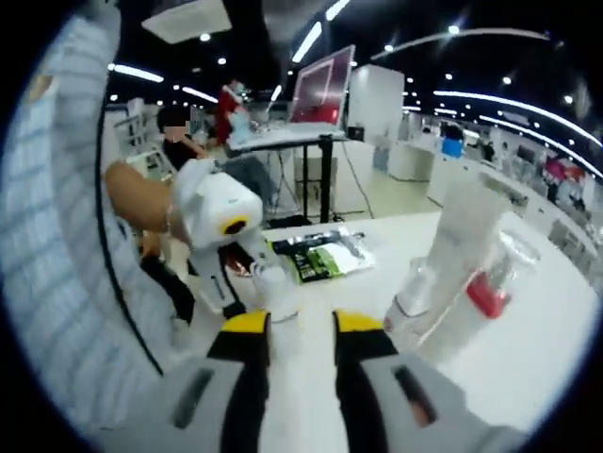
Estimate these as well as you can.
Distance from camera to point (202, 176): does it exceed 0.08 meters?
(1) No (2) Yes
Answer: (2)
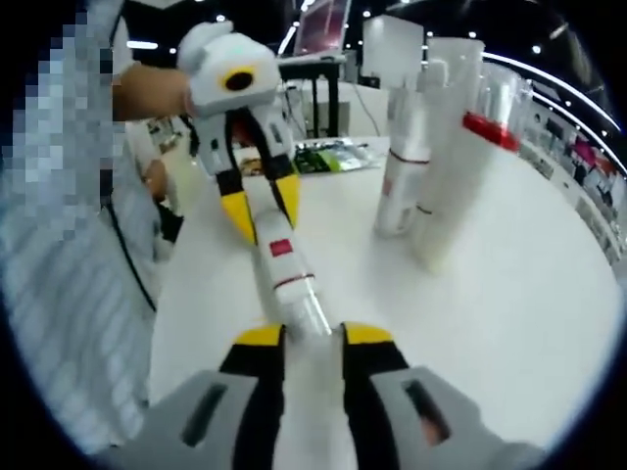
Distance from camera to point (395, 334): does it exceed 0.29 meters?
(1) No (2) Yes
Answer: (1)
